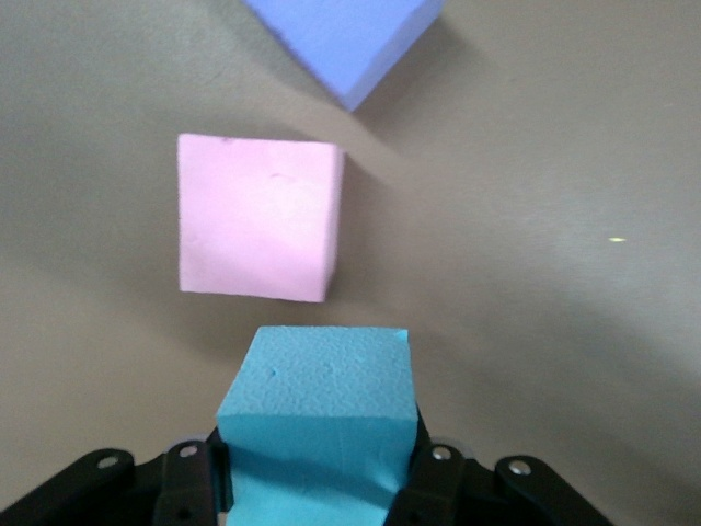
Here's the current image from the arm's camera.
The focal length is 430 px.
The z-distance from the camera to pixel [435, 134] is 21 cm.
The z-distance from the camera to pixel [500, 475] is 11 cm.
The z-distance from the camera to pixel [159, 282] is 24 cm.
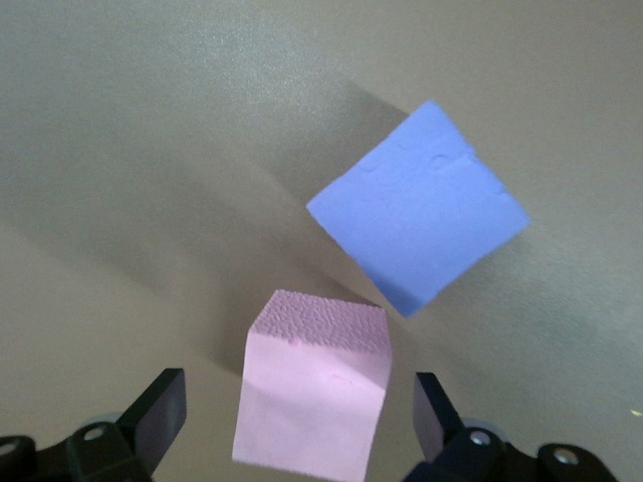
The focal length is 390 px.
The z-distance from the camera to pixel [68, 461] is 10 cm.
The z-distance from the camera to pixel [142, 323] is 23 cm.
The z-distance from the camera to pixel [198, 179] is 21 cm.
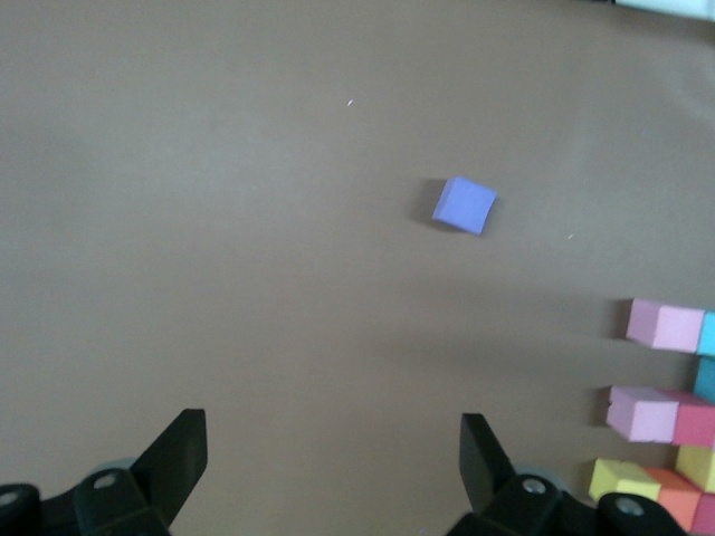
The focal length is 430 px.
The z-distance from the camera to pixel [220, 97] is 60 cm.
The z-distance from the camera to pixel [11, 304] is 63 cm.
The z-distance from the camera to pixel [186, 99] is 60 cm.
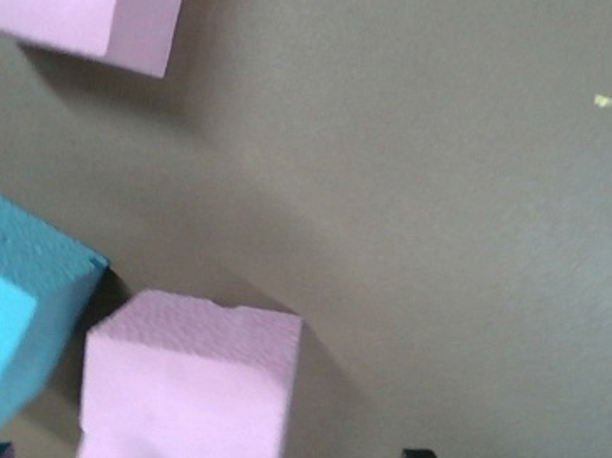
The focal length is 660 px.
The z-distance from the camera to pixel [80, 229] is 24 cm.
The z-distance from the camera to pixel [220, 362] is 18 cm.
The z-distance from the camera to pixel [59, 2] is 17 cm.
